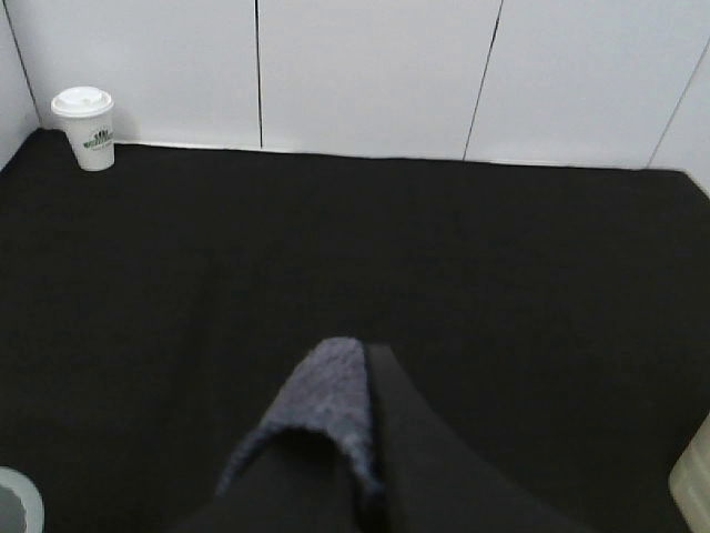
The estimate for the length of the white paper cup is 138 mm.
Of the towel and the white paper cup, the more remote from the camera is the white paper cup.
